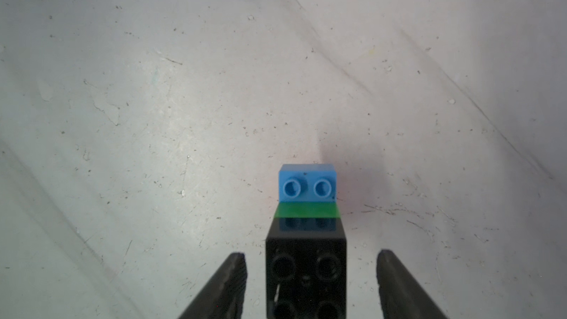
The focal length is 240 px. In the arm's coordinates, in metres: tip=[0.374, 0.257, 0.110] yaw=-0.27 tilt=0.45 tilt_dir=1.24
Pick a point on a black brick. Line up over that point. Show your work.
Black brick: pixel (305, 274)
Going straight down, the gripper lands at: (309, 265)
Gap right in the image ≈ -0.002 m
Gap up in the image ≈ -0.001 m
Image right, in the arm's axes = (cos(yaw), sin(yaw)) = (cos(-0.27), sin(-0.27)) = (0.964, -0.267)
Image up, in the arm's axes = (-sin(yaw), cos(yaw)) = (0.267, 0.964)
Move = gap right × image right + gap up × image up = -0.002 × (0.964, -0.267) + (-0.001) × (0.267, 0.964) = (-0.002, 0.000) m
New position = tip + move = (0.374, 0.257) + (-0.002, 0.000) = (0.372, 0.257) m
Length of the move = √((-0.002)² + 0.000²) = 0.002 m
Already lined up (within 0.02 m)? 0.002 < 0.02, so yes
